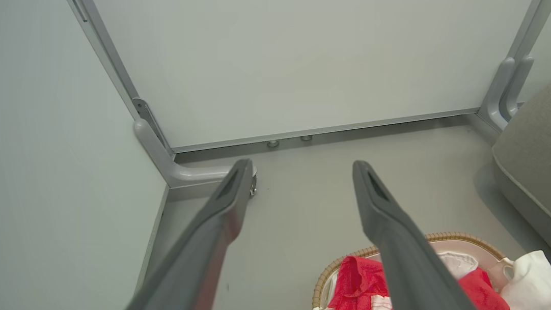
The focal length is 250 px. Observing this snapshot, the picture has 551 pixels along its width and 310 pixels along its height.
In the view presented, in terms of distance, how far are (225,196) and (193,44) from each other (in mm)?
521

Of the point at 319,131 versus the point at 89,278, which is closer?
the point at 89,278

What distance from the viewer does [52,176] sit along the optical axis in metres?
0.302

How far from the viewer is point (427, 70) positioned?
0.608 metres

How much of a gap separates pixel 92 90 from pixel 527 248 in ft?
2.833

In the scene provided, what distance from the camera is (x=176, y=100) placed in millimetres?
601

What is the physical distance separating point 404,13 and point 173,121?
59.4cm

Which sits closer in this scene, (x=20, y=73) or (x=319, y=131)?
(x=20, y=73)

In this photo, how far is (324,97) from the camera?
63.4 cm

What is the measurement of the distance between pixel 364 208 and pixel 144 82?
1.980 ft

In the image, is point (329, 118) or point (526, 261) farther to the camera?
point (329, 118)

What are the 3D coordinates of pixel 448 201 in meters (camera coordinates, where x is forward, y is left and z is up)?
(0.570, -0.424, -0.114)

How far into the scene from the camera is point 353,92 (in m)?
0.634

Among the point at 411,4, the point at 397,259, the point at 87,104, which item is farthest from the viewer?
the point at 411,4

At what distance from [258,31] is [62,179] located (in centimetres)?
41.7

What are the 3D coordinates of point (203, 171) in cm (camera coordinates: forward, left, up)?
(60.6, 16.8, -3.8)

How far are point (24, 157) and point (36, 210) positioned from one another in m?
0.059

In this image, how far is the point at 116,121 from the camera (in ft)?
1.444

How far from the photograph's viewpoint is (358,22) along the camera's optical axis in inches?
20.41

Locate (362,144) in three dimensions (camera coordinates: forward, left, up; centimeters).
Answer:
(75.2, -27.1, 3.5)

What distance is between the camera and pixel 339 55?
0.565m

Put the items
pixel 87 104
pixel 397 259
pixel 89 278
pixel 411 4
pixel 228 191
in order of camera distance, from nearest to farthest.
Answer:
pixel 397 259 < pixel 228 191 < pixel 89 278 < pixel 87 104 < pixel 411 4

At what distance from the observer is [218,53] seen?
0.537m
